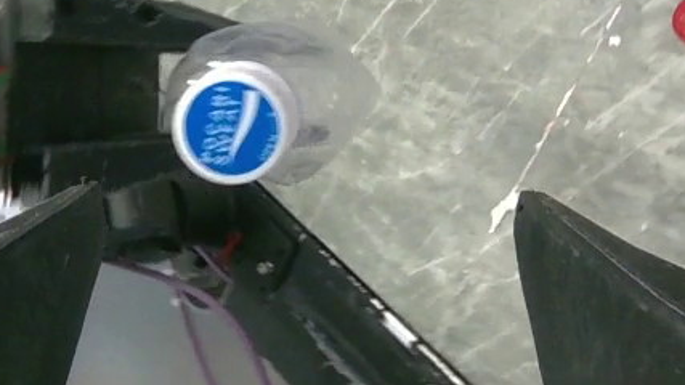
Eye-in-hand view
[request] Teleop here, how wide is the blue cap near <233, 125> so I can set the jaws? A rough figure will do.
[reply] 3 cm
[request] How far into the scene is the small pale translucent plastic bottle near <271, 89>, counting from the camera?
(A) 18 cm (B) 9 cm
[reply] (A) 18 cm
